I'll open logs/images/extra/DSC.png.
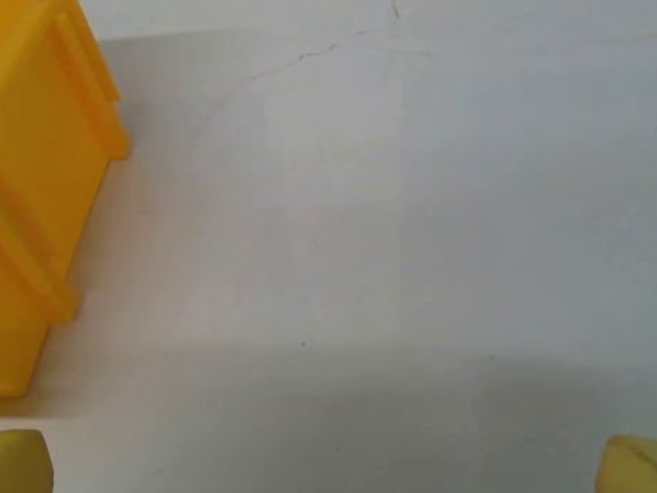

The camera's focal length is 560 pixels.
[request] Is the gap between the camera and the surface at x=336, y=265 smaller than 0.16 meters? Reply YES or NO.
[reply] NO
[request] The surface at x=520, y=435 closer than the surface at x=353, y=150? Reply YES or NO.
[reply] YES
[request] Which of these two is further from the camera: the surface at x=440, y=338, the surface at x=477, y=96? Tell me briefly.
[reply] The surface at x=477, y=96 lies farther out.
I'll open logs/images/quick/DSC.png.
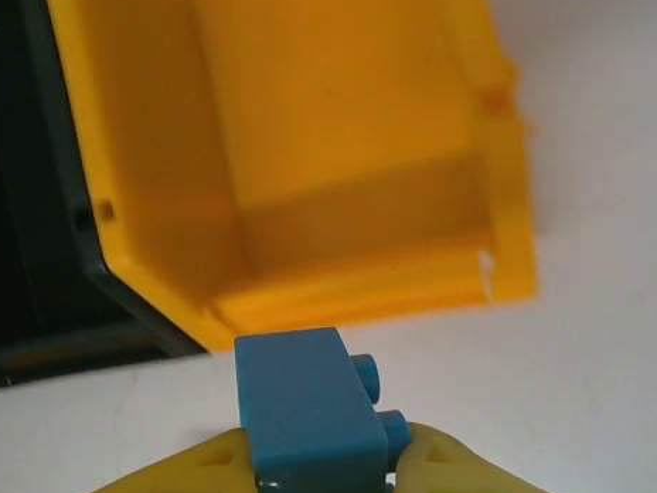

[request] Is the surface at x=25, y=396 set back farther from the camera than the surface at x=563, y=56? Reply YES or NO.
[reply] YES
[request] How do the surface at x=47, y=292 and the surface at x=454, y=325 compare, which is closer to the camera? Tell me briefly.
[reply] The surface at x=454, y=325 is closer to the camera.
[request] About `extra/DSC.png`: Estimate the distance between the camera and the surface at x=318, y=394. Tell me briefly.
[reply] The depth is 0.172 meters.
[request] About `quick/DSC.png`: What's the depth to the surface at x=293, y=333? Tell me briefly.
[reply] That's 0.104 meters.
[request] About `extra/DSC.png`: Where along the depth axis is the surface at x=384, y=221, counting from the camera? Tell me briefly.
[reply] Its depth is about 0.217 meters.
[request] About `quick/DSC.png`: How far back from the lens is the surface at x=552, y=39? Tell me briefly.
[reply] It's roughly 0.200 meters from the lens.
